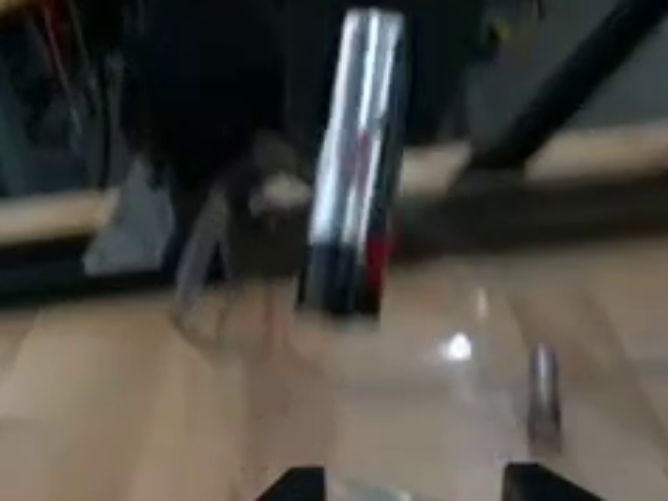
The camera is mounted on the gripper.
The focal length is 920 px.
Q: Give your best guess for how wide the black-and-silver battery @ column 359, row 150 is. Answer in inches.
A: 0.5
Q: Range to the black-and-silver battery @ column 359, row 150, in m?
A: 0.142
